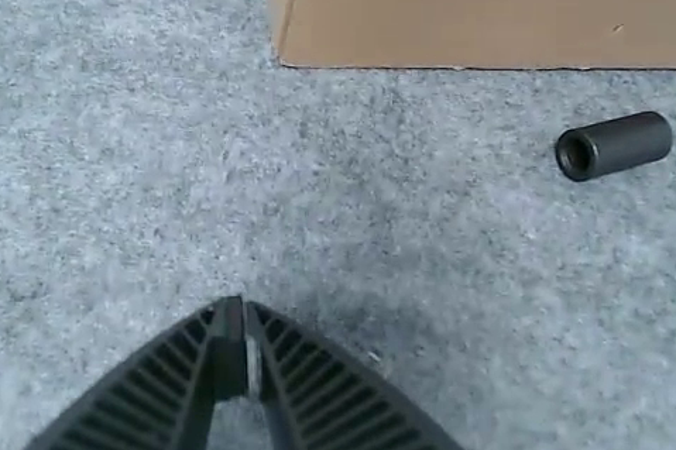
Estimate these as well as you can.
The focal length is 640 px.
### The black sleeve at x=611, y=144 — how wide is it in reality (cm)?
1.7 cm

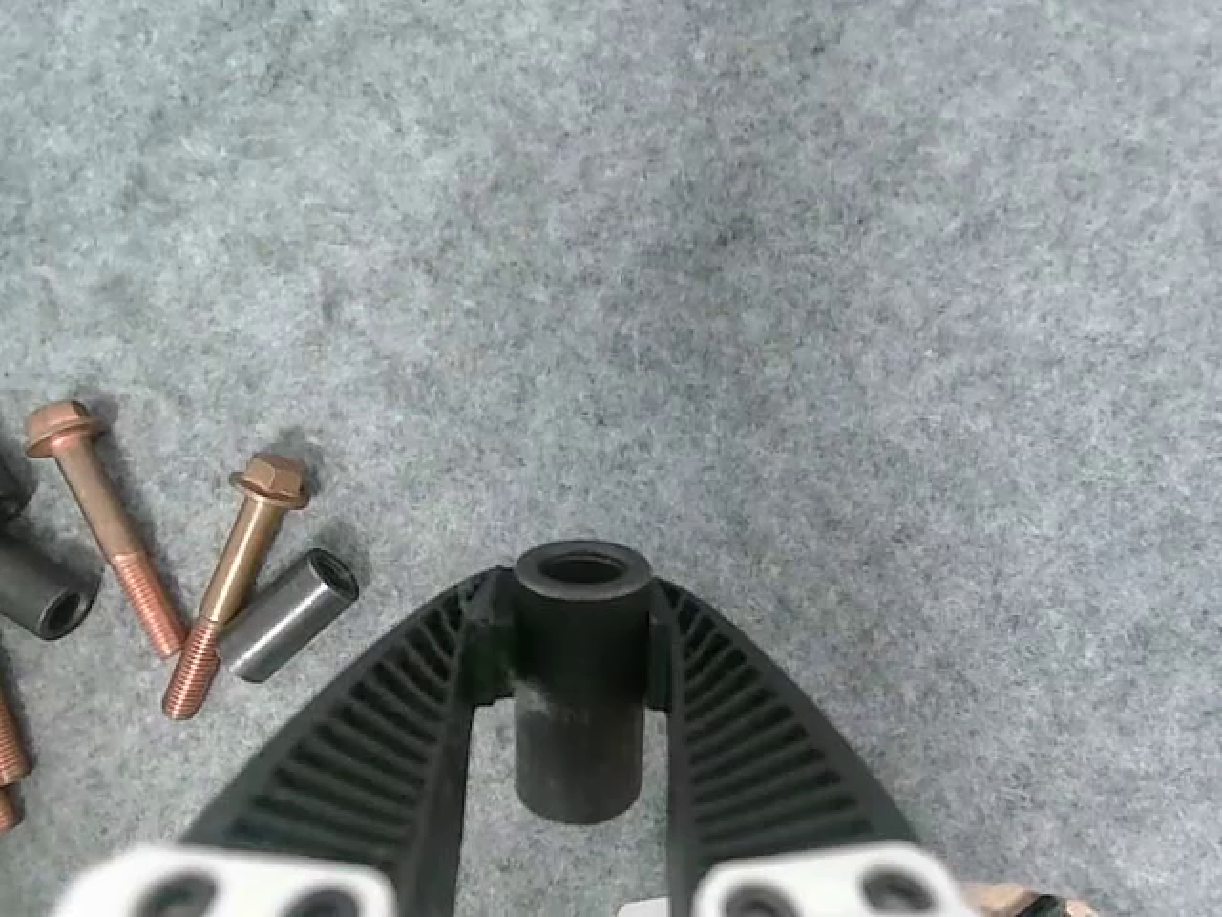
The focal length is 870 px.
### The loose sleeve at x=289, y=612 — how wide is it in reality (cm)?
1.7 cm

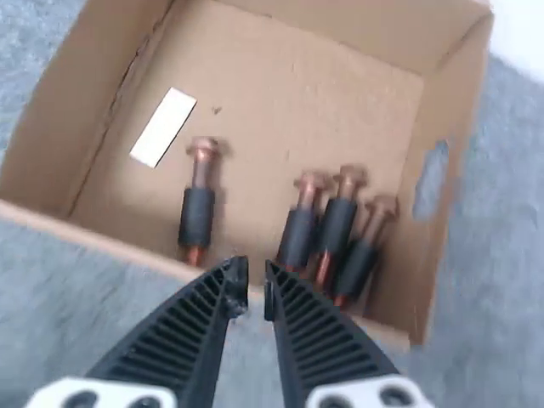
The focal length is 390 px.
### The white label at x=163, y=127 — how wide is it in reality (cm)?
1.9 cm

